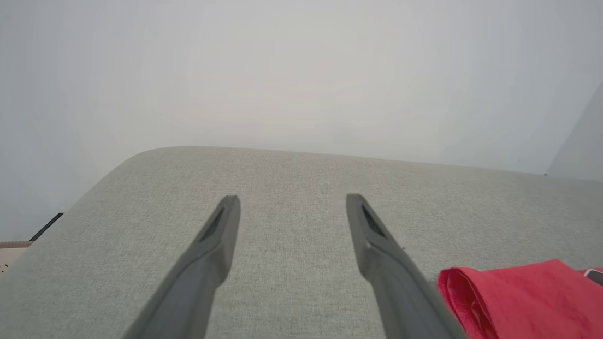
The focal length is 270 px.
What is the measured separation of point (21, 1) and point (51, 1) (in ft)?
0.21

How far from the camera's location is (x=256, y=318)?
0.21 meters

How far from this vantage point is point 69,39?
51.8cm

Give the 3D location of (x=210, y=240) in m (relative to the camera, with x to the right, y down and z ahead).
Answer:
(-0.028, 0.022, 0.082)

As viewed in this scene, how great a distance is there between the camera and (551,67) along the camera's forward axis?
0.58 meters

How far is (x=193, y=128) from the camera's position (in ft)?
2.07

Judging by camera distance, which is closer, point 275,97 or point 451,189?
point 451,189

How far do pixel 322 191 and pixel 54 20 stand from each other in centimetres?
63.7

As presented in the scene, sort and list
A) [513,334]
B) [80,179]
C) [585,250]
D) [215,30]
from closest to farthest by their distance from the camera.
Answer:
[513,334] < [585,250] < [215,30] < [80,179]

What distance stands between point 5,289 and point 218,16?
510 mm

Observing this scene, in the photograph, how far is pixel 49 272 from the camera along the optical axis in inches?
9.55

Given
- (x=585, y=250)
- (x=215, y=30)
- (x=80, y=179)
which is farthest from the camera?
(x=80, y=179)

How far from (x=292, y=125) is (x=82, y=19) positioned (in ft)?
1.57

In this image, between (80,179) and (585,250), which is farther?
(80,179)

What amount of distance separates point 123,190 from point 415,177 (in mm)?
423

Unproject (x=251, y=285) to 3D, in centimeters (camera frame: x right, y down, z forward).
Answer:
(-4.4, 10.2, 23.7)

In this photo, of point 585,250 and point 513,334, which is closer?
point 513,334

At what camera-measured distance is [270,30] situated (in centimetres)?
52.5

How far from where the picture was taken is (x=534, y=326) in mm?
180

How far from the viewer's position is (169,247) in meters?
0.27

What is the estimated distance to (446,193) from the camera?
384 millimetres

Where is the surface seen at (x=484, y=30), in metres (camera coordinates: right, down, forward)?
(0.379, -0.287, 0.535)

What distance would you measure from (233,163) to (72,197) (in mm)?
625
